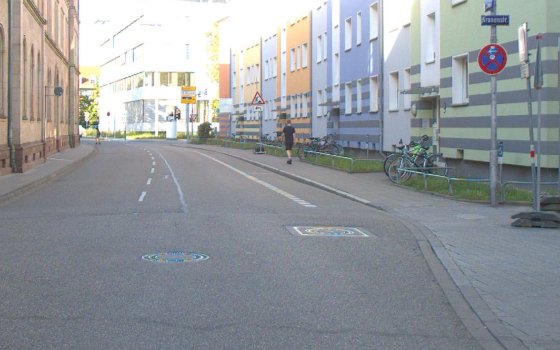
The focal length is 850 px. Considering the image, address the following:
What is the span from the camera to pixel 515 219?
49.7ft

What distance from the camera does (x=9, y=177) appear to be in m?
25.2

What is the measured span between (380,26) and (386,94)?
2.70 meters

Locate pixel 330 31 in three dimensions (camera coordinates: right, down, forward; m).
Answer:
(2.50, -6.84, 42.52)

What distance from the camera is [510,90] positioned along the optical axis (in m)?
21.0

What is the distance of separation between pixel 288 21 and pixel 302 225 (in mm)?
41386

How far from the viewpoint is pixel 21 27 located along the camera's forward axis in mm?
27732

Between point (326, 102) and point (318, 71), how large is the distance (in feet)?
8.07

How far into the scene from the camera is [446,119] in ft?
83.7

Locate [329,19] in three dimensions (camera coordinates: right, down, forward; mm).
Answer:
(2497, -7400, 42512)

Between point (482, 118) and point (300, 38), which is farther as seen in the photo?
point (300, 38)

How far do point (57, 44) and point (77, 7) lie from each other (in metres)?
19.4

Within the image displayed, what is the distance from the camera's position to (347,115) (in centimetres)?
3878

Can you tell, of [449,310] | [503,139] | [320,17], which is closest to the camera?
[449,310]

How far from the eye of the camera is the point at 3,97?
26904 mm

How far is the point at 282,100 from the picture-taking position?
185 feet

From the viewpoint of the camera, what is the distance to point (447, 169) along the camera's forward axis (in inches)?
934

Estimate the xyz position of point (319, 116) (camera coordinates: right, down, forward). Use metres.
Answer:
(2.11, -2.99, 45.46)

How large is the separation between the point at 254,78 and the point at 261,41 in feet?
12.1

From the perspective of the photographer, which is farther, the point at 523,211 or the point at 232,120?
the point at 232,120

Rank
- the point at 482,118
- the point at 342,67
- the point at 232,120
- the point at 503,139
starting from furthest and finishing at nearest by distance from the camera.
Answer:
the point at 232,120
the point at 342,67
the point at 482,118
the point at 503,139

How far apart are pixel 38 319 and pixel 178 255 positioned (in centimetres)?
341

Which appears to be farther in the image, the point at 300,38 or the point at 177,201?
the point at 300,38
